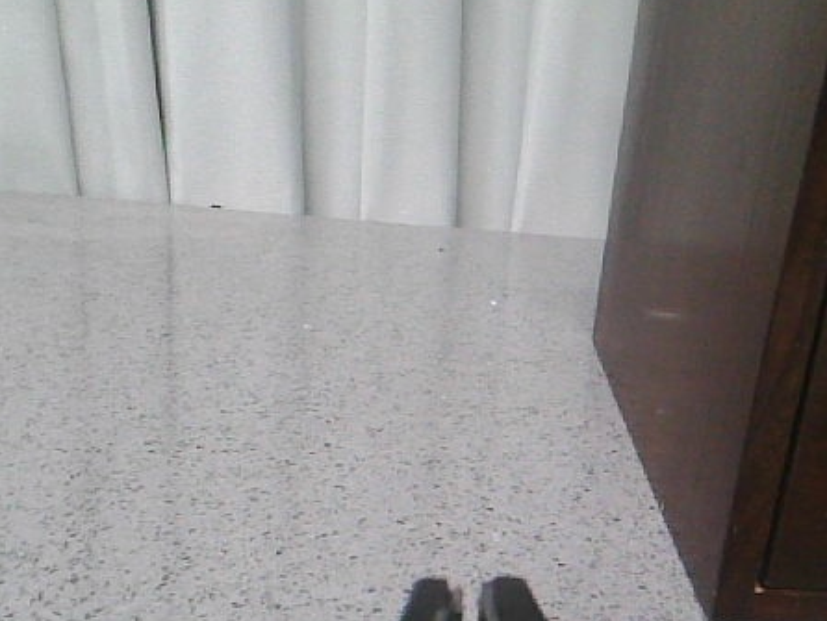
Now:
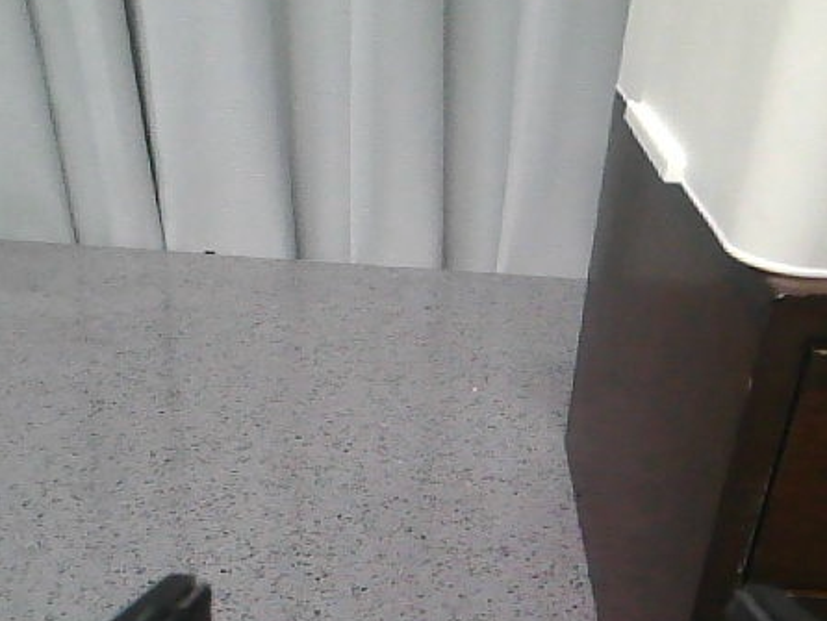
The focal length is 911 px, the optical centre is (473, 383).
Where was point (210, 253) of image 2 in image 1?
[216, 206]
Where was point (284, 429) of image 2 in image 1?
[291, 320]
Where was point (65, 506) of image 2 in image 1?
[52, 361]
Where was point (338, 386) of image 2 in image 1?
[349, 295]
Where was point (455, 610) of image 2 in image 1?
[481, 449]
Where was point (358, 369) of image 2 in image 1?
[370, 285]
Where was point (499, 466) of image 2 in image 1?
[523, 353]
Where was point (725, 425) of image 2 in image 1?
[818, 30]
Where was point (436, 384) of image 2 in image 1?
[452, 298]
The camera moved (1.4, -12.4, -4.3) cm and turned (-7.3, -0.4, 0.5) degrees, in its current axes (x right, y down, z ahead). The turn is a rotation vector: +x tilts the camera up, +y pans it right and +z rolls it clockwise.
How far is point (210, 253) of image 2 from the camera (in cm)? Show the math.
Match in image 1: (216, 206)
Lens distortion: small
Corrected for the turn = (216, 206) rotated by (7.3, 0.4, -0.5) degrees = (212, 85)
Parallax in y = 85 - 253 = -168 px
Pixels from centre = 85 - 383 = -298 px
Depth = (focal length · move down - pixels from centre · move ahead) / parallax = (911 · (-12.4) - (-298) · (-4.3)) / (-168) = (-11296.4 - 1281.4) / (-168) = -12577.8 / (-168) = 74.9 cm
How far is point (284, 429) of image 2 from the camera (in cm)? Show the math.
Match in image 1: (291, 320)
Lens distortion: small
Corrected for the turn = (291, 320) rotated by (7.3, 0.4, -0.5) degrees = (294, 203)
Parallax in y = 203 - 429 = -226 px
Pixels from centre = 203 - 383 = -180 px
Depth = (focal length · move down - pixels from centre · move ahead) / parallax = (911 · (-12.4) - (-180) · (-4.3)) / (-226) = (-11296.4 - 774) / (-226) = -12070.4 / (-226) = 53.4 cm
